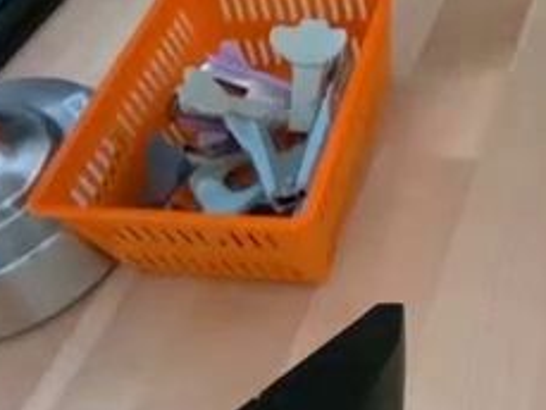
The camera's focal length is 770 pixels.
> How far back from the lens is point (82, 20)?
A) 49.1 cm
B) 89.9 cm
A
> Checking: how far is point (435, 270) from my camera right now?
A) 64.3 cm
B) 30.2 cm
B
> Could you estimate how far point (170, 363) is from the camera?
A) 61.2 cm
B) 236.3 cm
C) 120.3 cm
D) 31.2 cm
D
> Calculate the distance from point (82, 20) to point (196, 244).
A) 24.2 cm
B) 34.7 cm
A
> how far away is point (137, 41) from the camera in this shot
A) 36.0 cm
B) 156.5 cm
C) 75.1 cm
A
